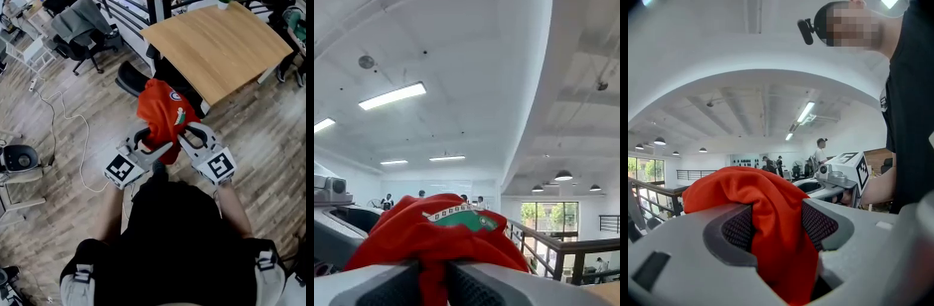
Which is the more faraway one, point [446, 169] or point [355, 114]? point [446, 169]
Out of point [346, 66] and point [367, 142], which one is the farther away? point [367, 142]
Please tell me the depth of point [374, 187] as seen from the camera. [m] roughly 5.56 m
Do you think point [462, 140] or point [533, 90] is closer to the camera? point [533, 90]
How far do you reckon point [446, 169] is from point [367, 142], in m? roughly 3.36 m
